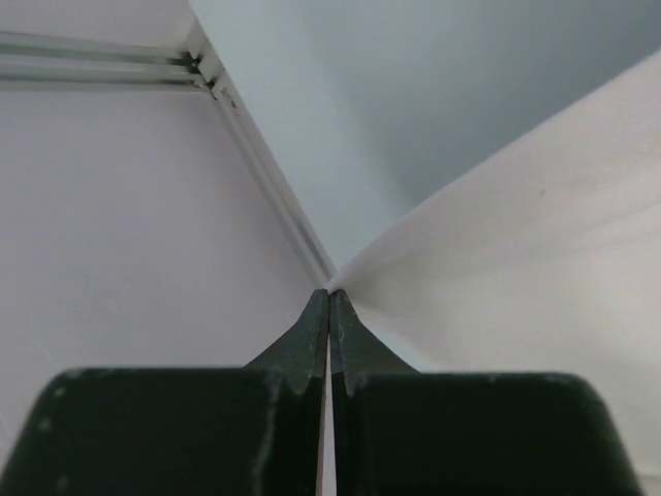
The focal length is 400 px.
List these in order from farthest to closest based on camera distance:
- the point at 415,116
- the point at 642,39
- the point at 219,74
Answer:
the point at 219,74 > the point at 415,116 > the point at 642,39

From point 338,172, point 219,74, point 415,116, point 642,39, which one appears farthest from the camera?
point 219,74

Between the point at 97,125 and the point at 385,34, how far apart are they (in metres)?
0.273

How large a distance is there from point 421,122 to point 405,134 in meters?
0.015

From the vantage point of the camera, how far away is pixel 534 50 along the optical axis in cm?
23.3

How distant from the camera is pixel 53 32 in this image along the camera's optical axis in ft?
1.193

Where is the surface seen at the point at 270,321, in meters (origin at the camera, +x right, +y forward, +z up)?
(-0.061, 0.405, -0.077)

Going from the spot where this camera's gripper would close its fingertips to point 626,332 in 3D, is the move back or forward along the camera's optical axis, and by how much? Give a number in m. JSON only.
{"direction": "forward", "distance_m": 0.073}

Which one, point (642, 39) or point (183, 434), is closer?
point (183, 434)

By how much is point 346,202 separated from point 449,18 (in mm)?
153

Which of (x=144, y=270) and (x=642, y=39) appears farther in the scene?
(x=144, y=270)

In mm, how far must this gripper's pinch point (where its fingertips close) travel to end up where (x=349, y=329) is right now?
48

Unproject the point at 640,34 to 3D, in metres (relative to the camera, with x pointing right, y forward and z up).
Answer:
(0.156, 0.204, 0.105)

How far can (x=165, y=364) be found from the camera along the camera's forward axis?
1.068 ft

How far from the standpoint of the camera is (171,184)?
0.401 m

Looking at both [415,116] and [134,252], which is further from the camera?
[134,252]

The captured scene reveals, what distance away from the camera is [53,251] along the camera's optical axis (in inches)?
12.10

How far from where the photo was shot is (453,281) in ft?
0.718

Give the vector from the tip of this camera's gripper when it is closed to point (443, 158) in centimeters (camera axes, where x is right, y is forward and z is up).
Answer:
(8.0, 13.3, 7.7)

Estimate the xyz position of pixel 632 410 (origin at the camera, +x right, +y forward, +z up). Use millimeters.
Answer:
(173, 229, -96)

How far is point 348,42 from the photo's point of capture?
0.305 m

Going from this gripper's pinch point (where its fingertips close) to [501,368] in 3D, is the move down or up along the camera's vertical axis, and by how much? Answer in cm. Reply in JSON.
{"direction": "down", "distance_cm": 5.9}

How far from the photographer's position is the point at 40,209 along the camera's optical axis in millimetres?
314

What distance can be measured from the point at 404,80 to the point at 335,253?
159mm

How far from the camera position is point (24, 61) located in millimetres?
349

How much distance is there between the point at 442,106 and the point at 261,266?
24.3cm
